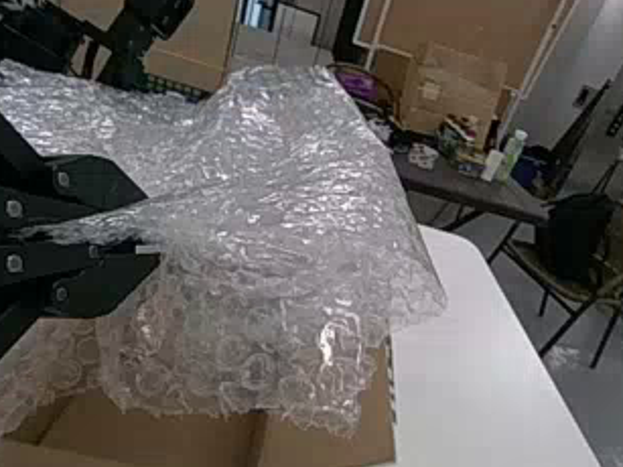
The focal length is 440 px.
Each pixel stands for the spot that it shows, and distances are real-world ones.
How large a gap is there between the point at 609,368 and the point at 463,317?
2.043 metres

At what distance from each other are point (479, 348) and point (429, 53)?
4.616ft

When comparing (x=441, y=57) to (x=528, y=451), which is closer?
(x=528, y=451)

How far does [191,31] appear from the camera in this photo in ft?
9.212

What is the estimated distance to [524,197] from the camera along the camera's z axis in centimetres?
143.2

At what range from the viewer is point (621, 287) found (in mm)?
1618

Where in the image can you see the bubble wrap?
[272,216]

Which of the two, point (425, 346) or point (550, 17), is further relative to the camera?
point (550, 17)

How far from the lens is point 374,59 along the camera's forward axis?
316.0cm

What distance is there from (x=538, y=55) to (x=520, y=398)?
131.84 inches

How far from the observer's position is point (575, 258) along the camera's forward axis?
174.4 centimetres

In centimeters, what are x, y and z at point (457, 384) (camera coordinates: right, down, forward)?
(16.2, 16.8, 47.7)

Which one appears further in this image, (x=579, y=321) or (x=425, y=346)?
(x=579, y=321)

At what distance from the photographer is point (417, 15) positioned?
3007mm

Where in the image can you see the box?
[311,439]

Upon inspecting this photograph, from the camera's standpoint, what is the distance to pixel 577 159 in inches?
157.25

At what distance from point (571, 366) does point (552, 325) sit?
11.46 inches

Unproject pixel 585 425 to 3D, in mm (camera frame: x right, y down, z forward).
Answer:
(1113, 782, 1701)

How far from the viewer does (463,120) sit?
1.693 meters
